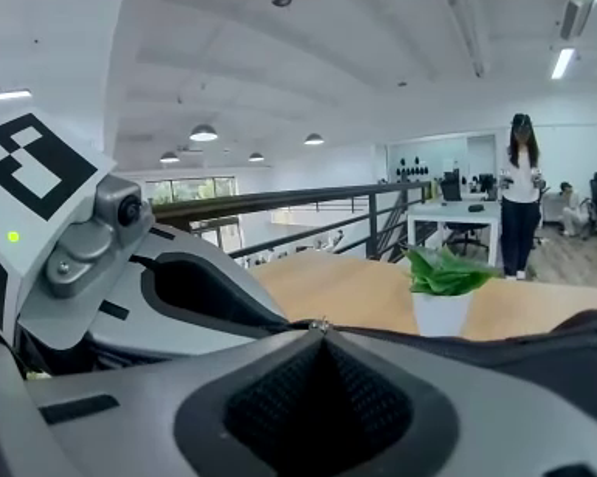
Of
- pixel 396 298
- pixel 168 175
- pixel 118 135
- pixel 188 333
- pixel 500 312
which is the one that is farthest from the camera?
pixel 168 175

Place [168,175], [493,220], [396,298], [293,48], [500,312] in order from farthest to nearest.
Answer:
[168,175] → [293,48] → [493,220] → [396,298] → [500,312]

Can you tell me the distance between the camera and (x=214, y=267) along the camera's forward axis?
5.90 inches

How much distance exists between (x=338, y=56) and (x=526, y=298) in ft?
16.382

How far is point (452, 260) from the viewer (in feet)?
1.169

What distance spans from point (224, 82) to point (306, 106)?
2.458m

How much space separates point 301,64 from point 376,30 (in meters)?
1.635

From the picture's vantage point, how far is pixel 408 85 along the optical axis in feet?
15.473

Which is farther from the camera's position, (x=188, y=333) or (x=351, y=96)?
(x=351, y=96)

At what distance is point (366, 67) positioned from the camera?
4087 millimetres

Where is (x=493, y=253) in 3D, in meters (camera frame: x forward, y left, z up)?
(1.465, -1.503, -0.142)

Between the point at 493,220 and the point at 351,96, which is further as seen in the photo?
the point at 351,96

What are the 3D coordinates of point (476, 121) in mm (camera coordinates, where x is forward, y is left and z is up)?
(4110, -4089, 2673)

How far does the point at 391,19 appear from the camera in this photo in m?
2.571

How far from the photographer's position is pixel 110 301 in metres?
0.099

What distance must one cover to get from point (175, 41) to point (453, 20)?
430.8 cm

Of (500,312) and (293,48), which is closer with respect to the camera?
(500,312)

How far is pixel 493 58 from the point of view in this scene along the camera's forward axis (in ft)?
9.333

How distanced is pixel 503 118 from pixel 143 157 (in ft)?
29.898

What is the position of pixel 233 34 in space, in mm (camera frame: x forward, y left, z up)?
(2966, 1138, 3251)

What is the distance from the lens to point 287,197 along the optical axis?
112.2cm

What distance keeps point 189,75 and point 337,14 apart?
9.665ft

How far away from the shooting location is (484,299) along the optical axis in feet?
1.415
